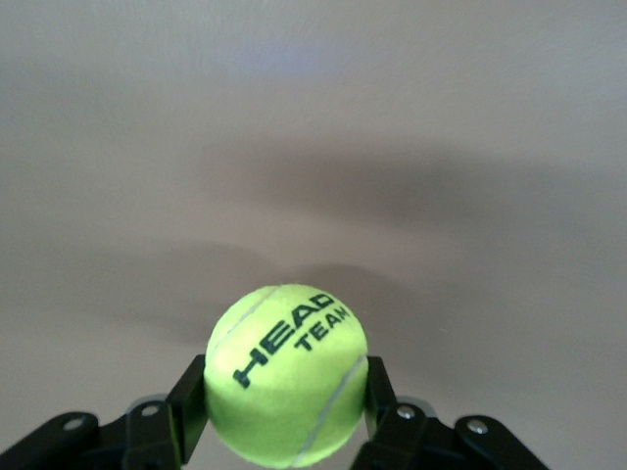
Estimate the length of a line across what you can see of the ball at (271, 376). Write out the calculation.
True size ≈ 5.7 cm
Edge pixels: (204, 376), (366, 376)
Size in pixels = 366 - 204 = 162 px
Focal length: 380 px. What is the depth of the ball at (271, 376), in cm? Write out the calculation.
Depth = focal length × true size / size in pixels = 380 × 5.7 / 162 = 13.4 cm
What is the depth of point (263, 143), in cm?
16.5
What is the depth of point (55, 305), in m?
0.194
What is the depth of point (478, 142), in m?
0.164
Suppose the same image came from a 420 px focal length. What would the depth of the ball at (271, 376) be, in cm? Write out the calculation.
Depth = focal length × true size / size in pixels = 420 × 5.7 / 162 = 14.8 cm
